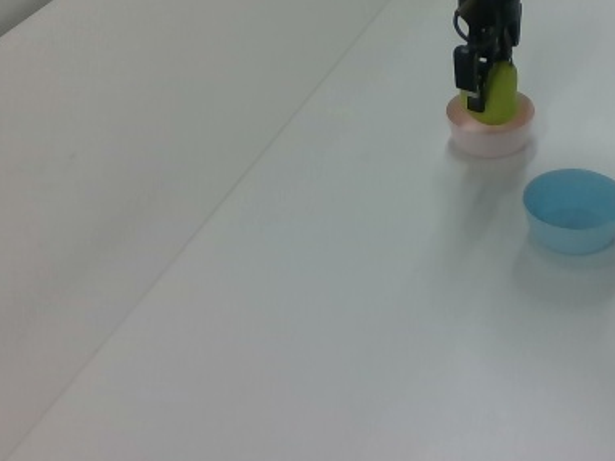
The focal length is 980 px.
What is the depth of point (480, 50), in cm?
118.2
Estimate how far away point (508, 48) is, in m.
1.238
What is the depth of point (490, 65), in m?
1.197
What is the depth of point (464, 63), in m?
1.166
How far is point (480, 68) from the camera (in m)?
1.197
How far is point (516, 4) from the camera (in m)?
1.158
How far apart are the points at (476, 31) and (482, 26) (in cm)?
1.1
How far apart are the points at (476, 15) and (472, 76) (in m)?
0.072
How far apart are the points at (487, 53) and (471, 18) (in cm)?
5.5
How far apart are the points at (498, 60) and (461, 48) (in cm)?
12.0
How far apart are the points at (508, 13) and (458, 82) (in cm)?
10.2
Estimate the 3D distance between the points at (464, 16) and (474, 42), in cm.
3.3
